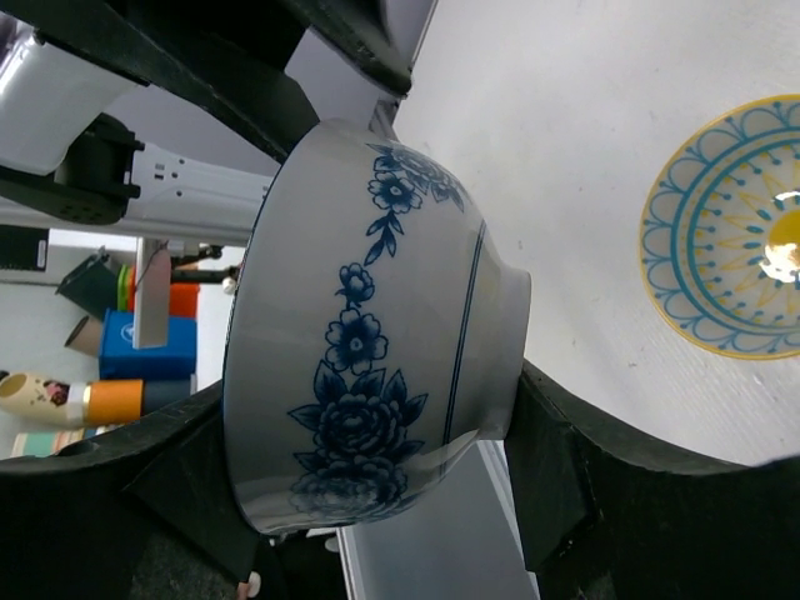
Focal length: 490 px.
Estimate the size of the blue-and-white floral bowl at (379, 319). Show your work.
Actual span: about 9.0 cm
Opposite edges: (350, 523), (404, 148)
Span in pixels = sqrt((404 - 350)^2 + (523 - 148)^2) = 379 px
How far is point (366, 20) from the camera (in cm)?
11.7
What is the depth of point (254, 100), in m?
0.140
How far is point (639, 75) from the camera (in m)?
0.358
